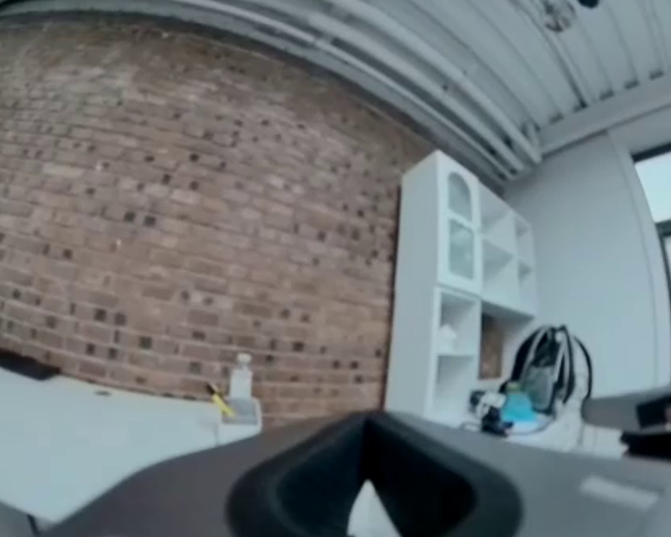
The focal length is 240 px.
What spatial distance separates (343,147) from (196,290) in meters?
0.943

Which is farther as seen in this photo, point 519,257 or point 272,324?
point 519,257

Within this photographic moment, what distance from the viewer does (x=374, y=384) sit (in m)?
0.991

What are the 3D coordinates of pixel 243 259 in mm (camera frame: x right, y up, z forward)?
(-339, 35, 881)

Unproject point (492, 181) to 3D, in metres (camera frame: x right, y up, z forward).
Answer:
(1.377, 0.806, 1.877)

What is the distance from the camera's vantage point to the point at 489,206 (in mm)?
1252

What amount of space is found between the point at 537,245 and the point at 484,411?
141.4 cm

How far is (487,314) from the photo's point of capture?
1.359 m

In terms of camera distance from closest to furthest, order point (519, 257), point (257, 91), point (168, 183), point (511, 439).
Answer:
point (511, 439), point (168, 183), point (257, 91), point (519, 257)

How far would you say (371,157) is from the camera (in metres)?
1.257

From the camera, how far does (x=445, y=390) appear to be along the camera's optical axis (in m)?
0.942

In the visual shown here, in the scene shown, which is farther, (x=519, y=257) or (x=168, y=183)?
(x=519, y=257)

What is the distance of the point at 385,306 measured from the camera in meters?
1.098

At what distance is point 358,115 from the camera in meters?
1.290

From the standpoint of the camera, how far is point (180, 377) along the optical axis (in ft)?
2.307

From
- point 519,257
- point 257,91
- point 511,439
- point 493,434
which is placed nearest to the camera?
point 511,439

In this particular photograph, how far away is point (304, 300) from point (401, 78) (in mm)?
1505

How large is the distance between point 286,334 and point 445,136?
1.789m

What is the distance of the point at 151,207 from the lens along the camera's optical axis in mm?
773

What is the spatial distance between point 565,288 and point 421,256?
1.145 m

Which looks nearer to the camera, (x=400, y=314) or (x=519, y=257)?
(x=400, y=314)

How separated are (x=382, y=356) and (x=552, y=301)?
4.028ft

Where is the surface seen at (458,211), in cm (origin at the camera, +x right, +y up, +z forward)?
(58.4, 28.7, 107.6)
